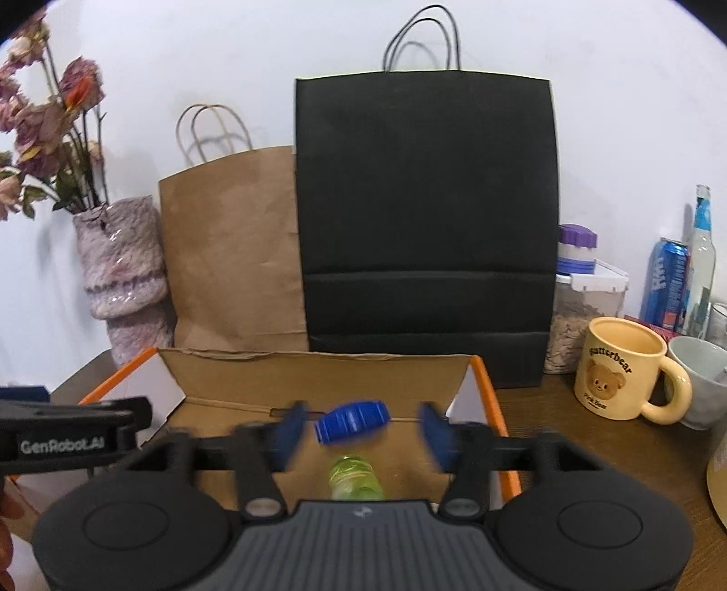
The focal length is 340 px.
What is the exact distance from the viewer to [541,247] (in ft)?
0.932

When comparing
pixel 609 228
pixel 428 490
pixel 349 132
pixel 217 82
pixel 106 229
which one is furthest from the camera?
pixel 609 228

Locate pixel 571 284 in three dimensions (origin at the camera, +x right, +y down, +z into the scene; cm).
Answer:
(20.9, -4.4, 29.4)

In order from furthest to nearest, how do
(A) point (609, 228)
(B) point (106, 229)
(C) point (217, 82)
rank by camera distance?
(A) point (609, 228), (C) point (217, 82), (B) point (106, 229)

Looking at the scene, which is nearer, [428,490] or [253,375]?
[428,490]

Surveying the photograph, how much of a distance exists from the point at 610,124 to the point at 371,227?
38.8cm

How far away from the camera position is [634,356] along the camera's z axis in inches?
9.27

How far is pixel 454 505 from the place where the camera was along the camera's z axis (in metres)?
0.057

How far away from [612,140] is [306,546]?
0.541 meters

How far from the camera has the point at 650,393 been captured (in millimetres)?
246

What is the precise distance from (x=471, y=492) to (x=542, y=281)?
290 mm

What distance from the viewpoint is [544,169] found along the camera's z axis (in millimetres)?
256

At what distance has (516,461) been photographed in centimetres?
8.4

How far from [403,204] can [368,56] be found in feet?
0.747

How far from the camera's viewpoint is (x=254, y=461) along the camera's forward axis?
0.072 m

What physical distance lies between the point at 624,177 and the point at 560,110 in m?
0.137

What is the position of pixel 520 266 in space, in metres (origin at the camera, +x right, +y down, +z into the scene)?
(0.148, -0.059, 0.295)

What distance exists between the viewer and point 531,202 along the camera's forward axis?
10.63 inches

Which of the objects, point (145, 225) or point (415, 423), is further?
point (145, 225)

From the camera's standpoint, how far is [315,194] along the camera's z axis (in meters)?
0.293

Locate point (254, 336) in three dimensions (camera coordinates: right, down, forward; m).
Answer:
(-0.130, 0.010, 0.383)

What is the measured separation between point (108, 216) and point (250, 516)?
0.420 metres
